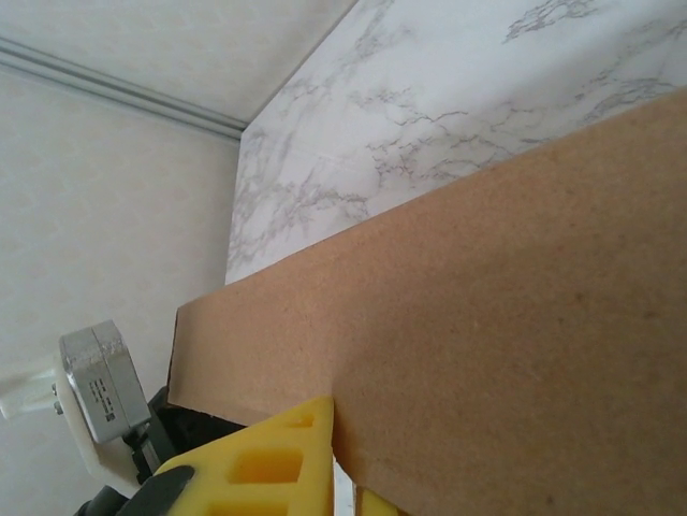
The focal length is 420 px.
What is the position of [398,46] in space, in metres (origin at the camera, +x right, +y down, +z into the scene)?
(0.050, -0.193, 0.378)

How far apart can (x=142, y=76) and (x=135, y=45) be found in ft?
0.26

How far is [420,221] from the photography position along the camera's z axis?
0.280 ft

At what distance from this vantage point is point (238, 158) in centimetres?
81.2

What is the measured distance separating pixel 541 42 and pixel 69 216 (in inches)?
26.40

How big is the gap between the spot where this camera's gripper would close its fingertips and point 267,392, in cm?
3.8

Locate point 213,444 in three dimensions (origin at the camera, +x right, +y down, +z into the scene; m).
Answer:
(-0.022, 0.031, 0.071)

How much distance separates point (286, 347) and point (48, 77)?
74.5cm

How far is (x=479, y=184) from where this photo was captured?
0.08 meters

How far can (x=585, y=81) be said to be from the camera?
0.734ft

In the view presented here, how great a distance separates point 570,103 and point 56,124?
0.72 meters

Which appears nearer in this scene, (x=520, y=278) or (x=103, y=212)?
(x=520, y=278)

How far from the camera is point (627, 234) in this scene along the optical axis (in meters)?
0.06

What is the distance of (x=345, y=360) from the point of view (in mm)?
94

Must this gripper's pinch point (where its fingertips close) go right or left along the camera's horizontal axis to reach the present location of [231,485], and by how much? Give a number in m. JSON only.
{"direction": "left", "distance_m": 0.017}

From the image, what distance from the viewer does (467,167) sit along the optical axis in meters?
0.29

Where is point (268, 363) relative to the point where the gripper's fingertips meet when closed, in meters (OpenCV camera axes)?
(-0.023, -0.005, 0.033)

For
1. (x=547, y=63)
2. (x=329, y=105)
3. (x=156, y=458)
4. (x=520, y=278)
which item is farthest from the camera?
(x=329, y=105)

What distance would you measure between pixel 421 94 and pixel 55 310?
595mm

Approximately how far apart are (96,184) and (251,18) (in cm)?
36.1

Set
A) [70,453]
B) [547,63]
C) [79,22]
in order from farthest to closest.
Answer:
[70,453] → [79,22] → [547,63]

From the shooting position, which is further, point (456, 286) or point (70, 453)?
point (70, 453)

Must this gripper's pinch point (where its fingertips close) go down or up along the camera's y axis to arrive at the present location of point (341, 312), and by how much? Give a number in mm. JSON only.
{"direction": "up", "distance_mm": 24}

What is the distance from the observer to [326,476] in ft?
0.21

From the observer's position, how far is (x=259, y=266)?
1.918ft

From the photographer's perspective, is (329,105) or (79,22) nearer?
(329,105)

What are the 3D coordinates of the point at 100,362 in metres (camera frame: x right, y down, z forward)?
(-0.098, 0.041, 0.170)
